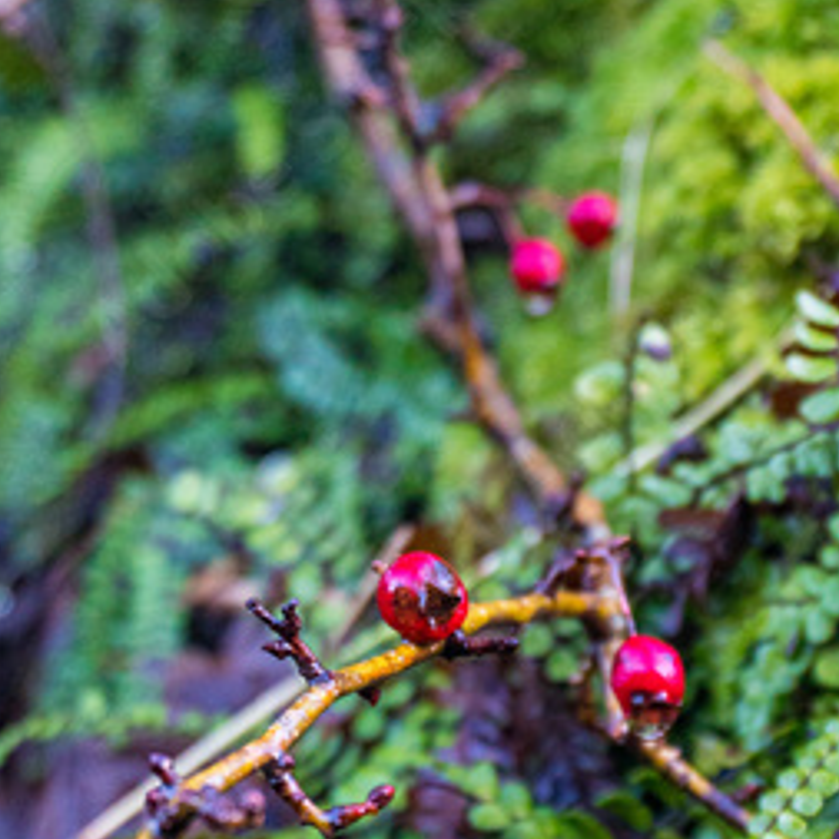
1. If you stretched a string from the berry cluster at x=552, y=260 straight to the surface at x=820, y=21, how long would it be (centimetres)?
7.8 centimetres
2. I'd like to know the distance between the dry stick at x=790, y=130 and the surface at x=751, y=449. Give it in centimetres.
7.7 centimetres
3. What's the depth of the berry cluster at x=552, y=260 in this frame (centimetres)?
23.2 centimetres
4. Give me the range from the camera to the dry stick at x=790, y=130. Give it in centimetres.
24.2 centimetres
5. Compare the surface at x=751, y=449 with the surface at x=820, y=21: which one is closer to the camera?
The surface at x=751, y=449
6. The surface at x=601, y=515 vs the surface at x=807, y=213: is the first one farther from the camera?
No
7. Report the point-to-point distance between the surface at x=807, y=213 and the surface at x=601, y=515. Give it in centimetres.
7.6 centimetres
